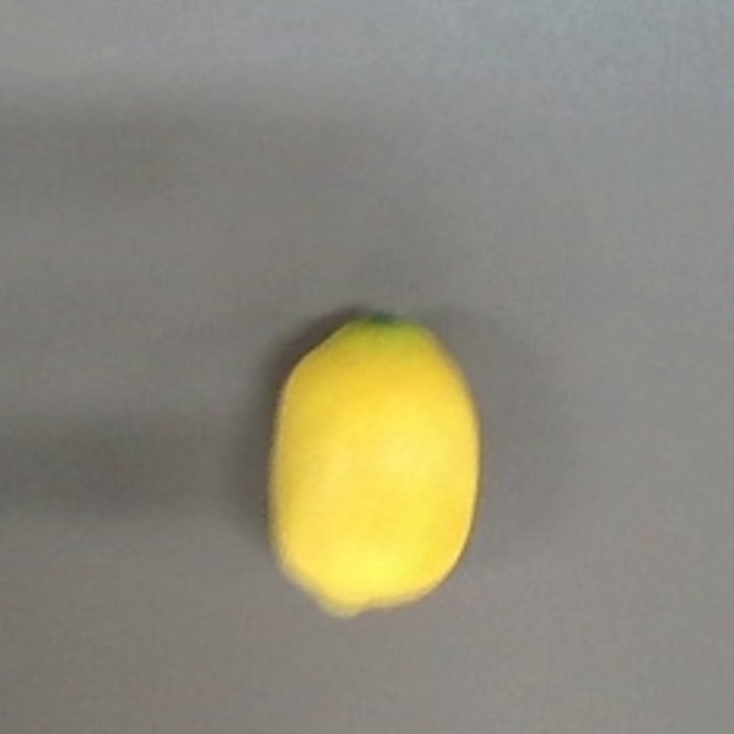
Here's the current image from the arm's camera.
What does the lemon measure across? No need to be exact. 6cm.
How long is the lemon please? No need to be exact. 8cm.
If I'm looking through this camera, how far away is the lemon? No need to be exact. 35cm.
